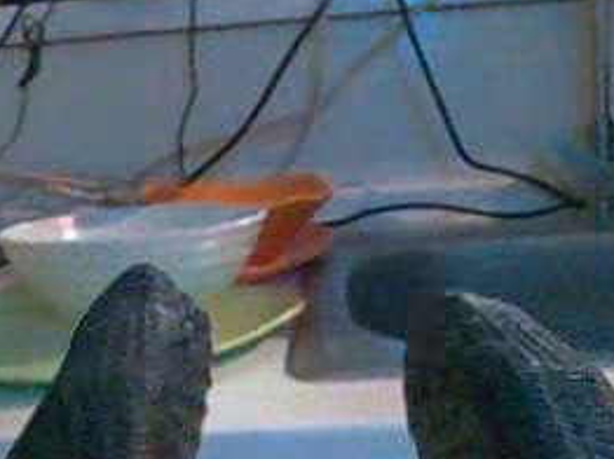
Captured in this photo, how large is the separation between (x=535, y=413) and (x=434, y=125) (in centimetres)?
85.7

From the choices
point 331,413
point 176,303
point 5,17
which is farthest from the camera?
point 5,17

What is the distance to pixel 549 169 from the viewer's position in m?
0.916

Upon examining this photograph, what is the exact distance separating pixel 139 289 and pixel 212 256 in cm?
45.1

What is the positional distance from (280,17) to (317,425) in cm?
56.5

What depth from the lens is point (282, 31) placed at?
900 millimetres

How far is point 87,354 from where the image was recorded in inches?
3.32

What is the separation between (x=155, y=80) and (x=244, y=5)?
0.365ft

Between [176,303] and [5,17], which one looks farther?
[5,17]

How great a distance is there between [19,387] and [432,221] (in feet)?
1.681

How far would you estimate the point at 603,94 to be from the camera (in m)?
0.870

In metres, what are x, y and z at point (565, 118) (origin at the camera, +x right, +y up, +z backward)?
(0.237, 0.101, -0.908)

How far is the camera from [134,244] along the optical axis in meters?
0.502

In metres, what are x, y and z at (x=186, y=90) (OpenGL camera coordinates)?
(-0.117, 0.132, -0.916)

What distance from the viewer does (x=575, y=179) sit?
35.93 inches

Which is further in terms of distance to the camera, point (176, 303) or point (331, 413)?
point (331, 413)

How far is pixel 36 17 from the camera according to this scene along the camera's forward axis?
2.952 feet

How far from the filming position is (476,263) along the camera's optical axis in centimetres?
81.1

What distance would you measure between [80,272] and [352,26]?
475mm

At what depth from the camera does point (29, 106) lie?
3.054ft

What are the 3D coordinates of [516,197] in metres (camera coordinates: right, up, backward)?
(0.193, 0.028, -0.908)

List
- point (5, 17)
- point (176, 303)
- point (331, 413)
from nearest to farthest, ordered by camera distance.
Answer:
point (176, 303)
point (331, 413)
point (5, 17)
